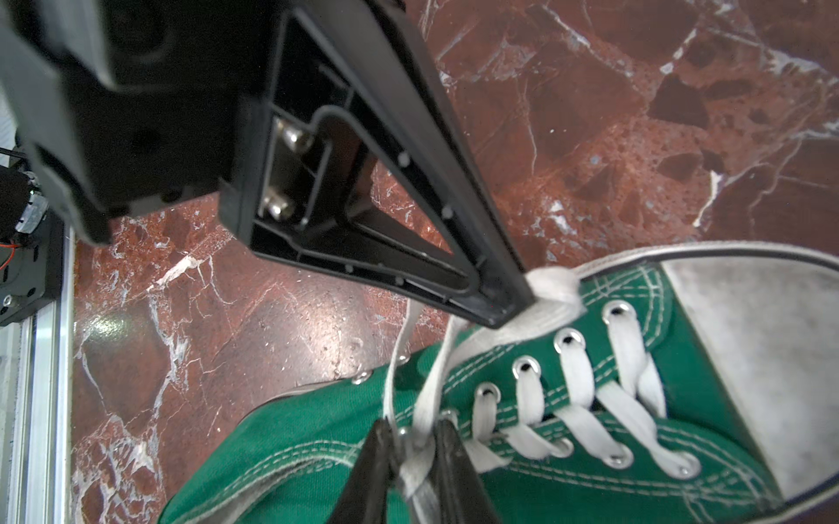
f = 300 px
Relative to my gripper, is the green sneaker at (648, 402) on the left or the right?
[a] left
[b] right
b

